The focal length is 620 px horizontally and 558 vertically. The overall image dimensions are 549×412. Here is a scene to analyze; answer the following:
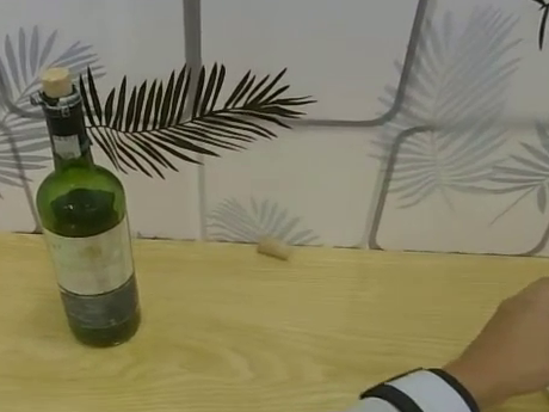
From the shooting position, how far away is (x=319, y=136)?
0.62 meters

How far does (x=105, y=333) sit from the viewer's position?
587mm

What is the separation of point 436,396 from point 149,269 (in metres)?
0.35

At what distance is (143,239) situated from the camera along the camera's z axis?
28.53 inches

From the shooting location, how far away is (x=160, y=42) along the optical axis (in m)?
0.54

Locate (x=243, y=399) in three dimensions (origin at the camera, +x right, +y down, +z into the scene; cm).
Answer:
(-3.0, 19.4, 56.2)

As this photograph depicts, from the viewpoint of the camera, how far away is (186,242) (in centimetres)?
71.7

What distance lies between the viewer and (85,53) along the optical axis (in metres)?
0.55

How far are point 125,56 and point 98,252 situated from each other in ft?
0.66

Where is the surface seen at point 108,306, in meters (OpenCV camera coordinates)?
(-0.155, 0.103, 0.557)

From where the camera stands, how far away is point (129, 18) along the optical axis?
524mm

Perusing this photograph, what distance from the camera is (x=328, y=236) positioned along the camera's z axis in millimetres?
720

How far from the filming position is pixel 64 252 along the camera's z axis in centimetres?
49.5

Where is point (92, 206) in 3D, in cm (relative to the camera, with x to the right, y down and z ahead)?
(-15.1, 0.0, 49.4)
